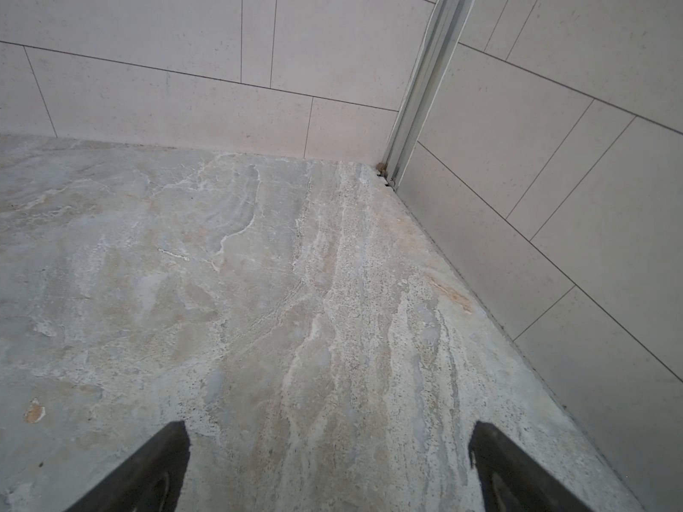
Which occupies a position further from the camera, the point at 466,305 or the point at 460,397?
the point at 466,305

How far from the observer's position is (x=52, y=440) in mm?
132

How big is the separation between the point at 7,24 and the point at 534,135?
0.53 meters

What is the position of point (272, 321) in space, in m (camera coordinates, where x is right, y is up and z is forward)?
(-0.053, -0.048, 0.215)

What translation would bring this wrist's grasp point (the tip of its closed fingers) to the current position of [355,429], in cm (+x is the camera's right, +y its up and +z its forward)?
(1.3, -4.6, 8.2)

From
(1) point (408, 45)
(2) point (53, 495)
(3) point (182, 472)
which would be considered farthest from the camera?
(1) point (408, 45)

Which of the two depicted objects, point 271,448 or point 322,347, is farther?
point 322,347

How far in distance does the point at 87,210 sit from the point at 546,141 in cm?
44.1

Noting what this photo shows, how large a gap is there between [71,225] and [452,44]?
1.560 feet

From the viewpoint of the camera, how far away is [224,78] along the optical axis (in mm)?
362

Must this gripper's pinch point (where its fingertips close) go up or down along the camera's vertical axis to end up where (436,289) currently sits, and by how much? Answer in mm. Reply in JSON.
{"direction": "up", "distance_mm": 23}

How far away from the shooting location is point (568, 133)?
0.933 feet

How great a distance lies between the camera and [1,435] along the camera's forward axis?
0.422 feet

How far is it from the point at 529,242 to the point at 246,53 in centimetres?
38.5

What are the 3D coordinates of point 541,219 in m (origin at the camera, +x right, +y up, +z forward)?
(0.204, 0.033, 0.306)

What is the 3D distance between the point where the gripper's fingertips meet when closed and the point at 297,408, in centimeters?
9.2

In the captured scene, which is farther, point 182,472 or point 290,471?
point 290,471

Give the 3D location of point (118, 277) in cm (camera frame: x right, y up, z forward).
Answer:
(-16.9, -1.6, 20.9)

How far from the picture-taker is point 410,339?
0.774 ft

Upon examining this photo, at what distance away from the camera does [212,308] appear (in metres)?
0.21

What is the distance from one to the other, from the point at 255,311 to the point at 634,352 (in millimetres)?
306

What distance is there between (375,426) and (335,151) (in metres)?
0.39

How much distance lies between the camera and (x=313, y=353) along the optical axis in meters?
0.20

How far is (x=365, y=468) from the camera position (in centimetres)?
16.0

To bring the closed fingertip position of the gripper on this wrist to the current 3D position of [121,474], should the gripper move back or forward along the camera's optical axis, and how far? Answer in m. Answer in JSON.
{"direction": "back", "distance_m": 0.024}

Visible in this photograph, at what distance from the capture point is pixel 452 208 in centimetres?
40.7

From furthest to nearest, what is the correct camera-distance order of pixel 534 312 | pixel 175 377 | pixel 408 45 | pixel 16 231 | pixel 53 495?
1. pixel 408 45
2. pixel 534 312
3. pixel 16 231
4. pixel 175 377
5. pixel 53 495
